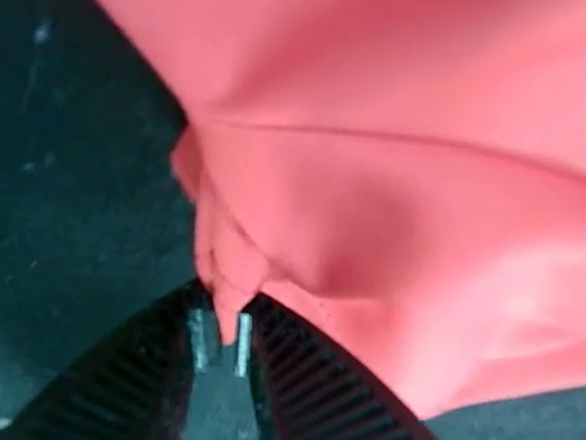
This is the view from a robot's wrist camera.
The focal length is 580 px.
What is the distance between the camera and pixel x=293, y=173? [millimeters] That's 124 millimeters.
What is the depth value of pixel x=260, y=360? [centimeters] Roughly 10.7 centimeters.
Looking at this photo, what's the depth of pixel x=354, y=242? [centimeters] Estimated at 13.1 centimeters.
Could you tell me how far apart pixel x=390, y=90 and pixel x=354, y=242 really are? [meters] Somewhere around 0.035 meters.
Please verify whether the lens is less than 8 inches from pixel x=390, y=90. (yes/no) Yes
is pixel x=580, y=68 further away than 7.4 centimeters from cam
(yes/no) Yes
